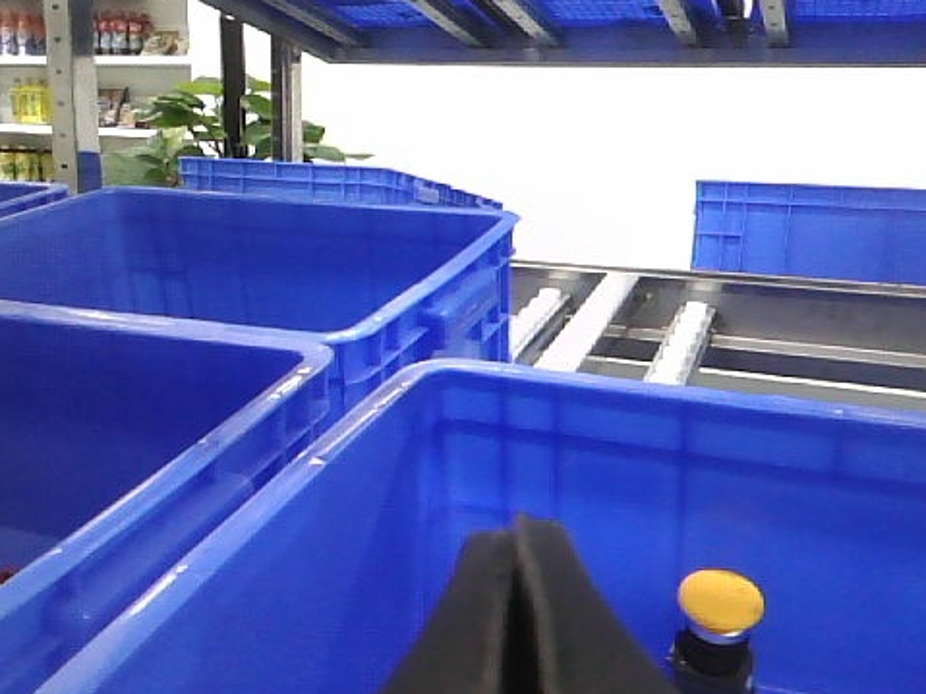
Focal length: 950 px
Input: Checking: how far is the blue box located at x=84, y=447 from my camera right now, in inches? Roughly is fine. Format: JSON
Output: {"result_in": 23}
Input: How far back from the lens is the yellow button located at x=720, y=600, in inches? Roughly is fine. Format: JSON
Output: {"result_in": 17}
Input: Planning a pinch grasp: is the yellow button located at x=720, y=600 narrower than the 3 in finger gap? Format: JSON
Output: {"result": true}
